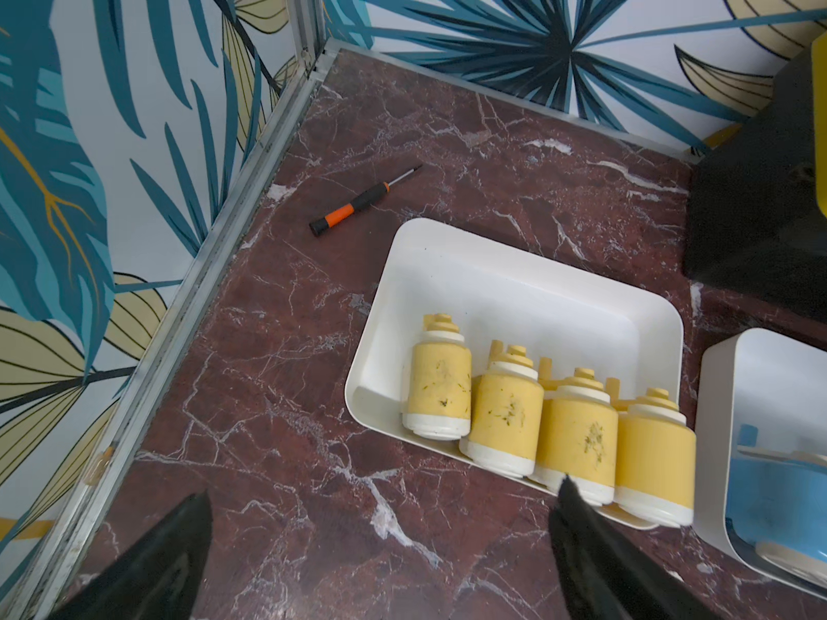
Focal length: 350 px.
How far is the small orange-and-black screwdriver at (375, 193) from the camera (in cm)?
39.0
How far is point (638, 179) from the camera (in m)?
0.402
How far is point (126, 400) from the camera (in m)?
0.362
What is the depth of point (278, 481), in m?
0.303
